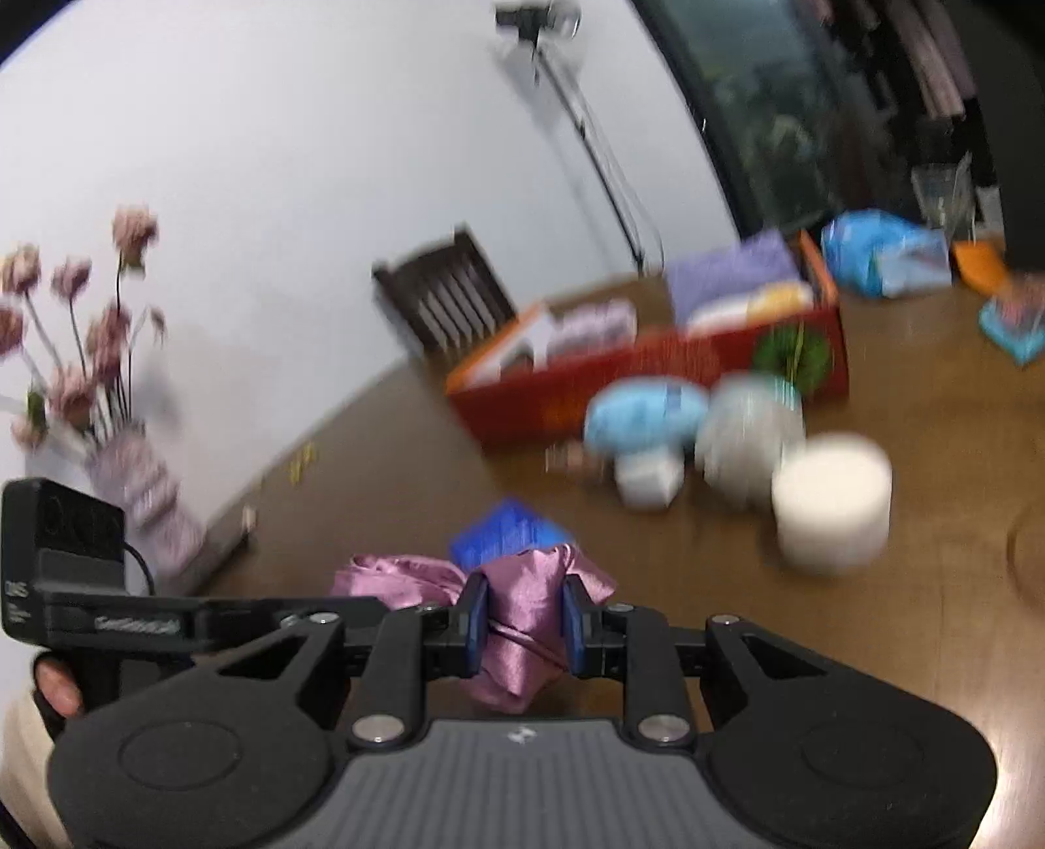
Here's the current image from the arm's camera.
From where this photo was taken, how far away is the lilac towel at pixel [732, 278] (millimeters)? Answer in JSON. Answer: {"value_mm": 408}
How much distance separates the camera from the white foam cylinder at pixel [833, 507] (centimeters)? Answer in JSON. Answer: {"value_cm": 17.3}
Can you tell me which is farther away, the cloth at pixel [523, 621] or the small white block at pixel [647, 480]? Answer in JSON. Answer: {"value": "small white block"}
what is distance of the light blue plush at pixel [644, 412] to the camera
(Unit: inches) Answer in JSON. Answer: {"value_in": 10.6}
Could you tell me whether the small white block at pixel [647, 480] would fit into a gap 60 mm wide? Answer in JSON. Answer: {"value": true}
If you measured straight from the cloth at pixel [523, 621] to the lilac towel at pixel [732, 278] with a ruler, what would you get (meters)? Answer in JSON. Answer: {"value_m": 0.409}
